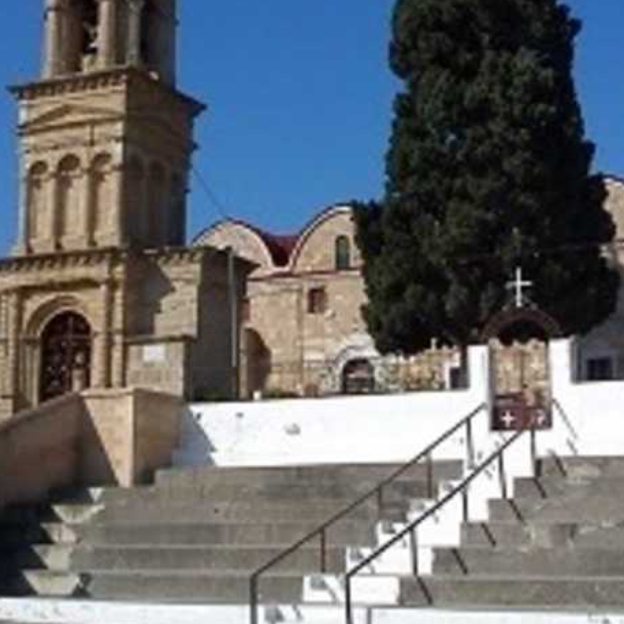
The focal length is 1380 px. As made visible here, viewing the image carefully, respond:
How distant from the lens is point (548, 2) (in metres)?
25.0

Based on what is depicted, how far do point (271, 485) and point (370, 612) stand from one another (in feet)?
18.1

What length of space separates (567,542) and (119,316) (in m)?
16.5

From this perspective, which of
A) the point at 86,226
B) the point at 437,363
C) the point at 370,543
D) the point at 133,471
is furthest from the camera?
the point at 86,226

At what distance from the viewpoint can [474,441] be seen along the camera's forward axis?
19.9m

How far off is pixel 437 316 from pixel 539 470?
600 centimetres

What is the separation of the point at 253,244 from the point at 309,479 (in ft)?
71.8

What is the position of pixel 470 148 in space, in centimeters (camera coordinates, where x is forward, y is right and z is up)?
(2419, 280, 289)

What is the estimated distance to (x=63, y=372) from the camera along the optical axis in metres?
31.2

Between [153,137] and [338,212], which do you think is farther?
[338,212]

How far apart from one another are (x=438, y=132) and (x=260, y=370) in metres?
16.6

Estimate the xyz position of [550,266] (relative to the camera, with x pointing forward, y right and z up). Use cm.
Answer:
(2377, 414, 79)

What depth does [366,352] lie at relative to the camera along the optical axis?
125 feet

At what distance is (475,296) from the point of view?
23880 millimetres

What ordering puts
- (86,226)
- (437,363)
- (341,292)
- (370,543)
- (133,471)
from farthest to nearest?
(341,292) → (86,226) → (437,363) → (133,471) → (370,543)

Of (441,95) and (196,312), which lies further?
(196,312)

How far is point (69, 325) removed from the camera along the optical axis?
3130cm

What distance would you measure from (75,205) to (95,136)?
1.67 m

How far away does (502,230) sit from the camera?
78.2 ft

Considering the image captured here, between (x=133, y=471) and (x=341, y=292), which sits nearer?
(x=133, y=471)

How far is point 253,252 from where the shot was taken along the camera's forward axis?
41458 millimetres

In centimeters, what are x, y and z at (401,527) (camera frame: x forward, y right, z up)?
(1769, 114, -274)

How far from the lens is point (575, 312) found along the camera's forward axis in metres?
24.2
